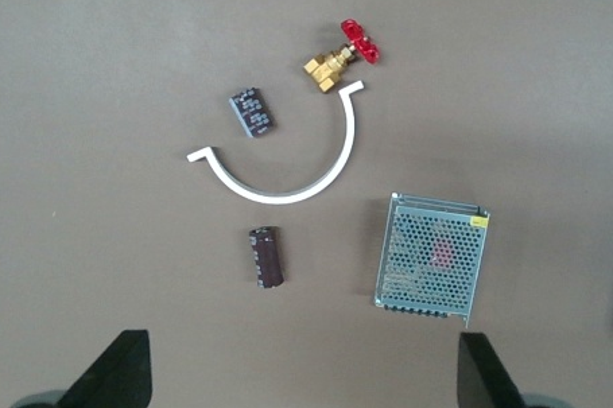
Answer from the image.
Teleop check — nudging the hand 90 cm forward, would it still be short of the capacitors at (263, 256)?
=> No.
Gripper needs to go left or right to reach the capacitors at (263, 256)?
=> Left.
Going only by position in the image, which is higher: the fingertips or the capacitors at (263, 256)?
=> The capacitors at (263, 256).
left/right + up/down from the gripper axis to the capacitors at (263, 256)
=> 7.0 cm left, then 7.3 cm down.
